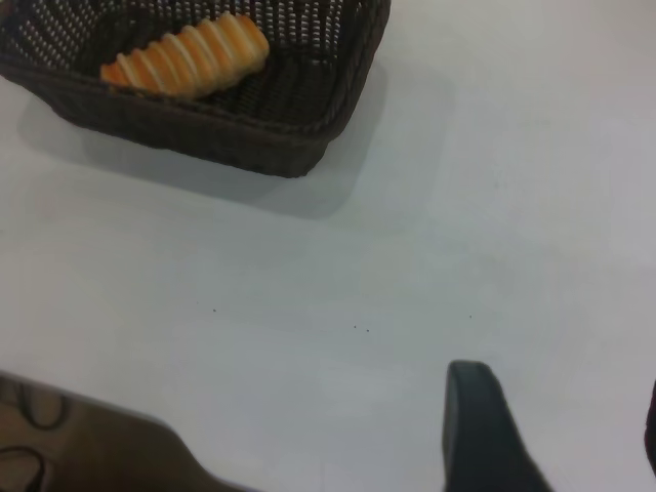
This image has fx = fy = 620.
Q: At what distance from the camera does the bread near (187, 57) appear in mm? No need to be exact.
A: 540
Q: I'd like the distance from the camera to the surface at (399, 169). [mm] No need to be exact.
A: 541
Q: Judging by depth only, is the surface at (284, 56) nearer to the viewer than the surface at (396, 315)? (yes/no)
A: no
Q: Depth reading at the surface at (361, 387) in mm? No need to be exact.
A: 441
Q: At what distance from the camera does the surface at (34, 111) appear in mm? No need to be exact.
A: 576
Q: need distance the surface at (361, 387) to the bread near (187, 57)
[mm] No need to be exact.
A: 316
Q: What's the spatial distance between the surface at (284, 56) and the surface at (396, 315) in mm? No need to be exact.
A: 285
